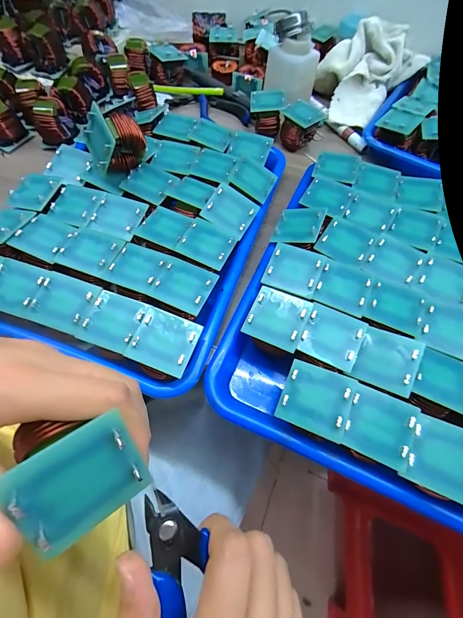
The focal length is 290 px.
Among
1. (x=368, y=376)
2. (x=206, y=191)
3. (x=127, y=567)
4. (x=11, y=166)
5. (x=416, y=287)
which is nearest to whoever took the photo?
(x=127, y=567)

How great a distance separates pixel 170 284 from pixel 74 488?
166 mm

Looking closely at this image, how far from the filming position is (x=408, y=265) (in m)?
0.27

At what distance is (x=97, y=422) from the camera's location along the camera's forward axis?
0.12 meters

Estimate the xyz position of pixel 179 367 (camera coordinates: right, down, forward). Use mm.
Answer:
(-39, 44, 219)

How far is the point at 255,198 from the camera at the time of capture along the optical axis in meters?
0.31

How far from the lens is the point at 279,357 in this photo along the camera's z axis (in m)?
0.26

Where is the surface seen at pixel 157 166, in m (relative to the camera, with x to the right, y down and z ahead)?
(-0.083, -0.162, 0.332)

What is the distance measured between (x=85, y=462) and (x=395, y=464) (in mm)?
188

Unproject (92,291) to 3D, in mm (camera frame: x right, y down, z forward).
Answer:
(-116, -15, 246)

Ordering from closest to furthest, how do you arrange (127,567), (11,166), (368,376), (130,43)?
(127,567)
(368,376)
(11,166)
(130,43)

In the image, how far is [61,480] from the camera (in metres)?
0.11

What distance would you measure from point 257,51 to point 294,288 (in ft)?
1.50

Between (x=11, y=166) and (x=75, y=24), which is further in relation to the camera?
(x=75, y=24)

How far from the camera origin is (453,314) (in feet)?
0.82

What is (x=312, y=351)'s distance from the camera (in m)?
0.23

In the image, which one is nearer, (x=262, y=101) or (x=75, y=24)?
(x=262, y=101)

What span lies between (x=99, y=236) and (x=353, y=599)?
2.888 feet

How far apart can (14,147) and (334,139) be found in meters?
0.45

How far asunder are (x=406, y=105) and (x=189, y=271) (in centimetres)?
38.8

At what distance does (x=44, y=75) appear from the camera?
0.44 m

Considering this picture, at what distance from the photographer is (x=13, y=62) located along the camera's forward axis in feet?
1.44

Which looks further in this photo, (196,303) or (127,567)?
(196,303)
